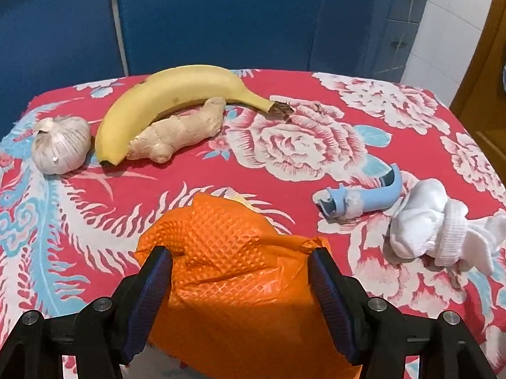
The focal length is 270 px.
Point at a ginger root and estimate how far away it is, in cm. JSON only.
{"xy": [175, 137], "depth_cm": 18.6}
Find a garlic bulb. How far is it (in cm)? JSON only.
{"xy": [60, 144], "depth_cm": 16.0}
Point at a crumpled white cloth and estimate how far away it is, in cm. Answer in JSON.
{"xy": [440, 227], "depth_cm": 12.8}
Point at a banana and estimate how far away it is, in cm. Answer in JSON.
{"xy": [171, 102], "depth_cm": 21.3}
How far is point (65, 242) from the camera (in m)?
0.14
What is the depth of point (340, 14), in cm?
58.2
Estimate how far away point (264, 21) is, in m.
0.49
